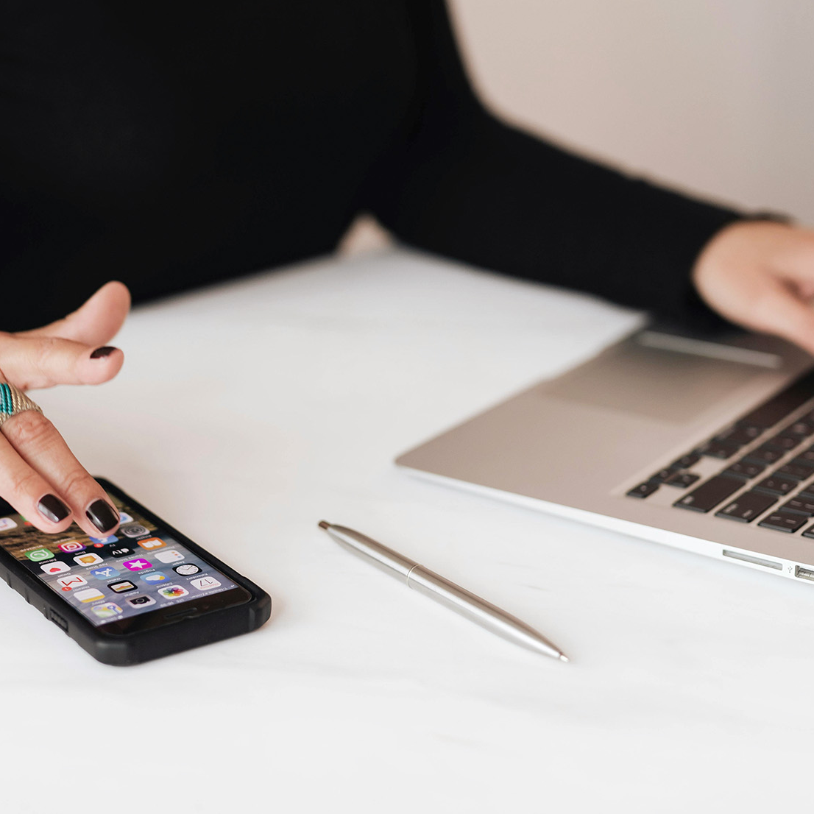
Operator: I'm about to grab the silver pen. How wide is it in centimetres?
Robot: 0.9 centimeters
Operator: Judging from the image, how far is the silver pen at x=443, y=592 from the smartphone at x=115, y=580 in centimetres?
Robot: 13.8 centimeters
Operator: how far away is the smartphone from the camera in this shot
Give it in centimetres.
Robot: 79.9 centimeters
